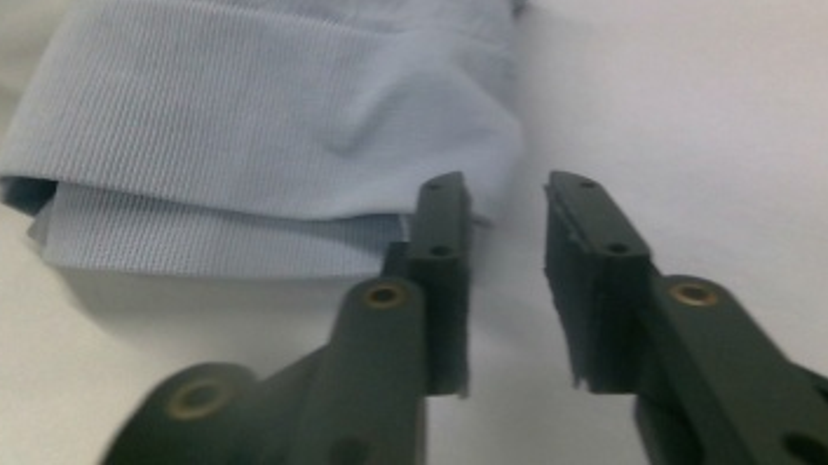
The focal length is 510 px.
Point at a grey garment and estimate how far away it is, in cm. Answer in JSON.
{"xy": [273, 76], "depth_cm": 15.0}
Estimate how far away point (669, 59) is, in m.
0.185
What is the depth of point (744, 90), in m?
0.172
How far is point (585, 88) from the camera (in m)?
0.181
